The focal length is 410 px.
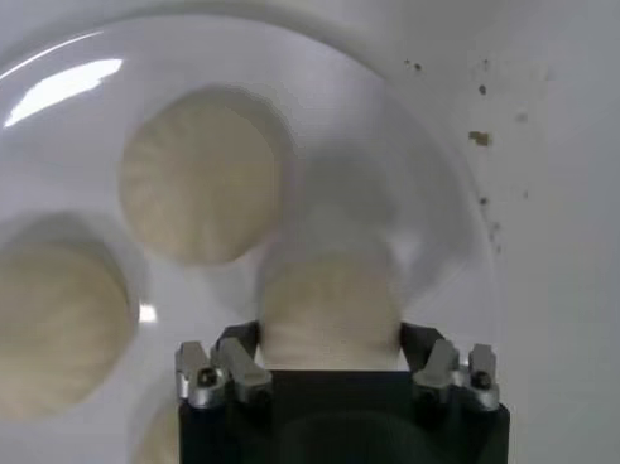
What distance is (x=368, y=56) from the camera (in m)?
0.236

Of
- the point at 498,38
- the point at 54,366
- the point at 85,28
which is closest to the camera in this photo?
the point at 54,366

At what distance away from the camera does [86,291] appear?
19.6cm

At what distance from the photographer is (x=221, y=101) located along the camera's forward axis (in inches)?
8.45

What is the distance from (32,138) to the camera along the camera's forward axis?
0.200m

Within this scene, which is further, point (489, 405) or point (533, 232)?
point (533, 232)

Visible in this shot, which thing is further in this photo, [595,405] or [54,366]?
[595,405]

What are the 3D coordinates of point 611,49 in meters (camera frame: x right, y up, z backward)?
(0.192, 0.116, -0.261)

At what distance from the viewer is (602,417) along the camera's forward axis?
27.3cm

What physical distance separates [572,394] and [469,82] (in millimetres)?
212

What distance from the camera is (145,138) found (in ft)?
0.671

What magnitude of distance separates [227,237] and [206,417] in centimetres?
9.2

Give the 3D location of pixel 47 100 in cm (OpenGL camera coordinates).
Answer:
(-12.7, 6.4, -19.8)

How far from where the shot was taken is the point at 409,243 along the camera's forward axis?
24.2cm

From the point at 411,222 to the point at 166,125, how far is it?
0.469ft

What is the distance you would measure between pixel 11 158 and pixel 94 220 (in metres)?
0.046

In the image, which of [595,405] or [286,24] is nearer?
[286,24]

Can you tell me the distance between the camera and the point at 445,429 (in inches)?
5.42

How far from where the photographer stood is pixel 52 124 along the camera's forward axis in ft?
0.659

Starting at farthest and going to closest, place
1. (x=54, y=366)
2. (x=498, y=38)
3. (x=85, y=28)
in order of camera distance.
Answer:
1. (x=498, y=38)
2. (x=85, y=28)
3. (x=54, y=366)

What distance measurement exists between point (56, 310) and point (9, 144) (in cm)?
8.4

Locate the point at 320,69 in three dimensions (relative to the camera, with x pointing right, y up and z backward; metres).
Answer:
(0.005, 0.085, -0.218)

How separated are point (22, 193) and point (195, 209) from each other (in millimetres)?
87
